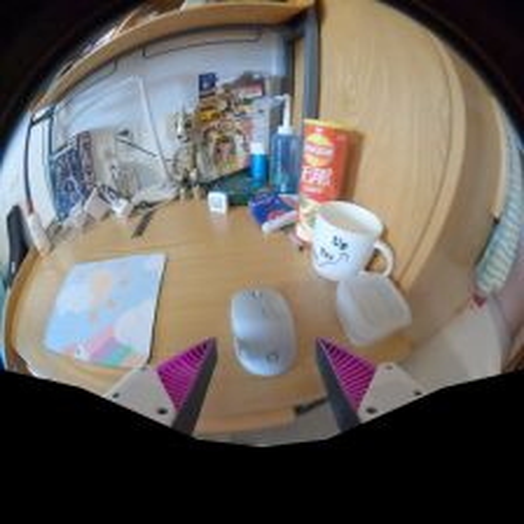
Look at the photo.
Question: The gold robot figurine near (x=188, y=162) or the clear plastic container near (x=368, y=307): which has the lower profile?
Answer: clear plastic container

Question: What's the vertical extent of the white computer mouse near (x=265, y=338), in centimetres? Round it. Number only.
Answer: 4

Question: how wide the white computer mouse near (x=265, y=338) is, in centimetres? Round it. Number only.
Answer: 6

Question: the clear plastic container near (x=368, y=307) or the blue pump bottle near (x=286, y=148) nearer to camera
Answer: clear plastic container

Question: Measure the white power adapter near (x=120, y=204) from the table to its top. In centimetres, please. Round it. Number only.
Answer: 10

